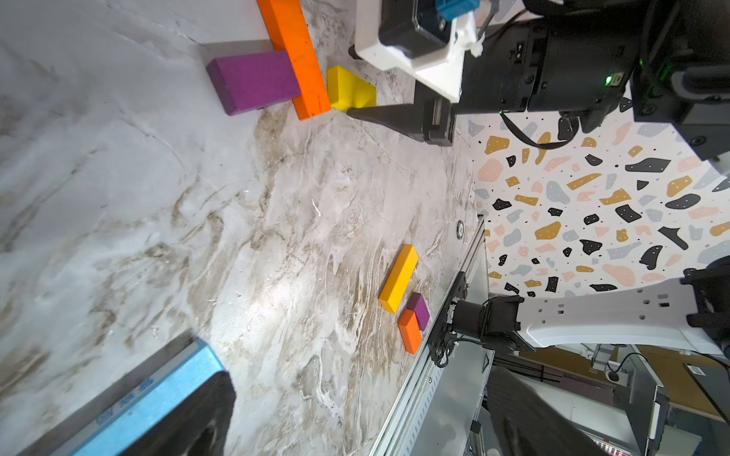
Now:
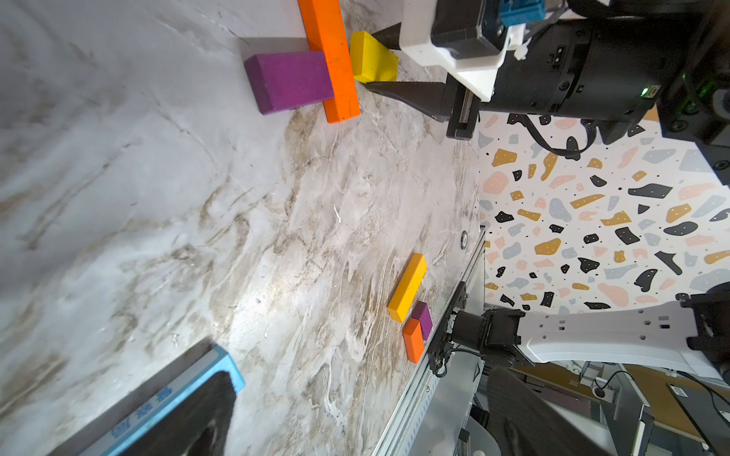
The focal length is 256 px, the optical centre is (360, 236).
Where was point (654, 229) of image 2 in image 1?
[655, 204]
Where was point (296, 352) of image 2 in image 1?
[282, 344]
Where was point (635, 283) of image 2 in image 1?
[641, 261]
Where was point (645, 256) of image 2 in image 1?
[648, 233]
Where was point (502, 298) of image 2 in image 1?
[506, 286]
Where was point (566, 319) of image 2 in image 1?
[565, 302]
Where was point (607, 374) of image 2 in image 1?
[621, 357]
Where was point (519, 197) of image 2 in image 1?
[515, 183]
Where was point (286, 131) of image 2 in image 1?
[255, 130]
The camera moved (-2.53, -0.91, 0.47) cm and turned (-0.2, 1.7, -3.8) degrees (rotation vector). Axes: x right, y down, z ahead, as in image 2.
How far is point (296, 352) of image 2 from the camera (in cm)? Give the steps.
In image 1: (282, 344)
Lens distortion: small, but non-square pixels can throw off triangulation
Estimated depth ~ 21.4 cm
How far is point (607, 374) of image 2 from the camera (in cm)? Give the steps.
In image 1: (621, 357)
Lens distortion: small, but non-square pixels can throw off triangulation
Estimated depth ~ 77.4 cm
